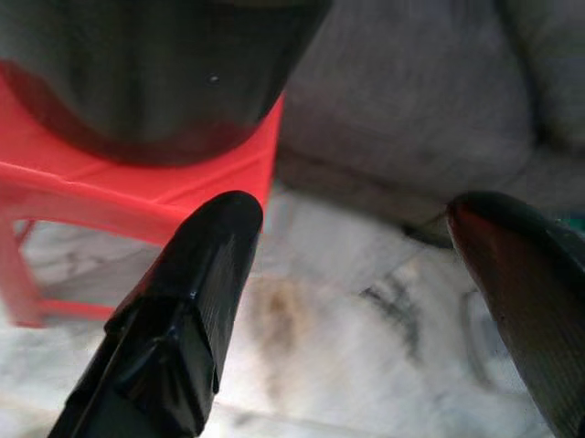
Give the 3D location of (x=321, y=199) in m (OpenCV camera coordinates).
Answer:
(0.071, -0.040, 0.887)

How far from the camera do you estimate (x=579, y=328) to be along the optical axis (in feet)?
0.20

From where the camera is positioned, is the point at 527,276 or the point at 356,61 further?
the point at 356,61

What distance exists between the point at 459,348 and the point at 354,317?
0.910 ft

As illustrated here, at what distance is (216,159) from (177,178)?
1.39 inches

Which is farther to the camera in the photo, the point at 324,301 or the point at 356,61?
the point at 324,301

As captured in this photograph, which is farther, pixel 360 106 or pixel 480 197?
pixel 360 106

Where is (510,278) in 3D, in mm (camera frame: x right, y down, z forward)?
(46, 13, 78)

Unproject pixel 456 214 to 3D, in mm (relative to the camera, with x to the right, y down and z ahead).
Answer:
(44, 0, 97)

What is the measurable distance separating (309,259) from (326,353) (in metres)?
0.20

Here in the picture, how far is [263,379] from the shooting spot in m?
0.70

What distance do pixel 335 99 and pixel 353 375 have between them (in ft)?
1.87

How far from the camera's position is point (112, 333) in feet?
0.20

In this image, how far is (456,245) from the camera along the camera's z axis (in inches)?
3.94

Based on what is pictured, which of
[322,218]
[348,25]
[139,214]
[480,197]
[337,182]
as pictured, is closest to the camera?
[480,197]

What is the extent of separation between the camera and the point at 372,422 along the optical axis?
2.504 ft

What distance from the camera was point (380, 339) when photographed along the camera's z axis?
836mm

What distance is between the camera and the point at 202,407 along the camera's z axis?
2.60 inches

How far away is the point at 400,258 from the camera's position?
935 millimetres

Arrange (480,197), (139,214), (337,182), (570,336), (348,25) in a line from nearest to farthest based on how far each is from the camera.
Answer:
1. (570,336)
2. (480,197)
3. (139,214)
4. (348,25)
5. (337,182)

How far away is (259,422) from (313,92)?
569mm

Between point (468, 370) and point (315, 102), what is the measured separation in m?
0.72

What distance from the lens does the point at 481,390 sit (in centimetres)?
89.6
